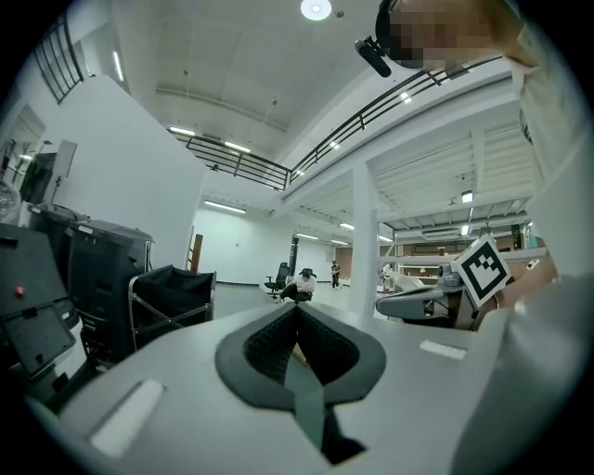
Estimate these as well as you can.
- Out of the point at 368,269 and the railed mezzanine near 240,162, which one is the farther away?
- The railed mezzanine near 240,162
